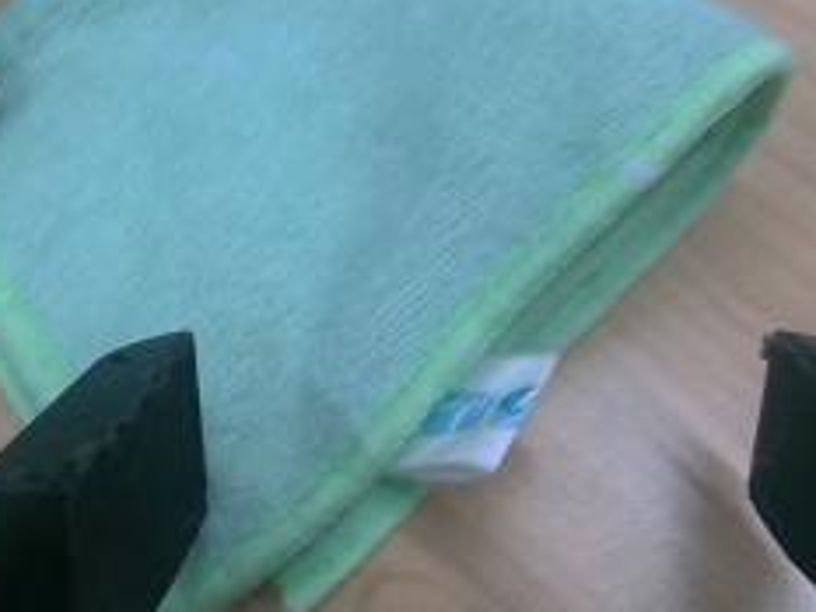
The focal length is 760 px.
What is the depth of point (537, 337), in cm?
11.6
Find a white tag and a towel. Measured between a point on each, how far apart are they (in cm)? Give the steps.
White tag: at (457, 445), depth ≈ 10.9 cm
Towel: at (358, 134), depth ≈ 10.9 cm
Difference in the image plane ≈ 4.7 cm
Depth difference = 10.9 − 10.9 = 0.0 cm
Straight-line distance = √(difference in the image plane² + depth difference²) = √(4.7² + 0.0²) = 4.7 cm
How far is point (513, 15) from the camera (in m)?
0.10
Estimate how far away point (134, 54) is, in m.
0.14
